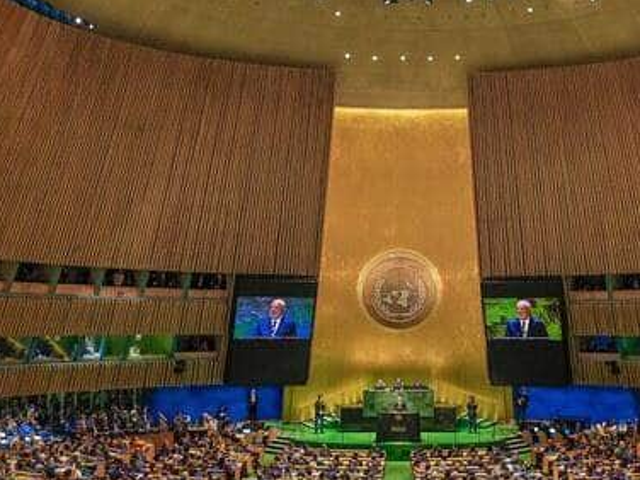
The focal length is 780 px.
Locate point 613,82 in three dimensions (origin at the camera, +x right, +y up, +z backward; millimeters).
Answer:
(8376, 4486, -21357)

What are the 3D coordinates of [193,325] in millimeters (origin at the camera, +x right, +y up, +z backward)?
(-3679, -2507, -23703)

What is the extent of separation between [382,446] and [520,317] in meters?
5.63

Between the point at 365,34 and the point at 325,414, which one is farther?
the point at 325,414

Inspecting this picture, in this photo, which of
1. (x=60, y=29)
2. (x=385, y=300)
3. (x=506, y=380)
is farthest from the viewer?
(x=385, y=300)

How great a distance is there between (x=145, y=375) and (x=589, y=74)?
15436 millimetres

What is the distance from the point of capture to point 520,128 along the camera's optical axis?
23.3 meters

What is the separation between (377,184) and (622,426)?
38.4 ft

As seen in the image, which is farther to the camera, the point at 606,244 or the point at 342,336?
the point at 342,336

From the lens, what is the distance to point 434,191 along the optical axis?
28348 mm

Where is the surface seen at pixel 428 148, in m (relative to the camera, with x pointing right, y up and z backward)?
(4.01, 3.37, -28.46)

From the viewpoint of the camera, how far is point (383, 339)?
28.3 meters

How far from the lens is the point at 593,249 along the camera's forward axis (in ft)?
73.7

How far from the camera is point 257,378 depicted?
78.8 feet

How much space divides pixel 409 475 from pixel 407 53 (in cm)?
1232

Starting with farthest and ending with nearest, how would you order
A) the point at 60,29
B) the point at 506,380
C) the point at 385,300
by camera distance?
the point at 385,300, the point at 506,380, the point at 60,29

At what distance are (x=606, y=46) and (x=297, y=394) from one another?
614 inches

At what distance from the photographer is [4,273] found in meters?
20.2

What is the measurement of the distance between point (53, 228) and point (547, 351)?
46.9ft

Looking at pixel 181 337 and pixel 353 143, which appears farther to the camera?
pixel 353 143

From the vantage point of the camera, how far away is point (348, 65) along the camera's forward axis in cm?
2456

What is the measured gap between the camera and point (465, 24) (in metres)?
22.0

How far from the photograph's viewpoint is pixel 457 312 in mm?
28048
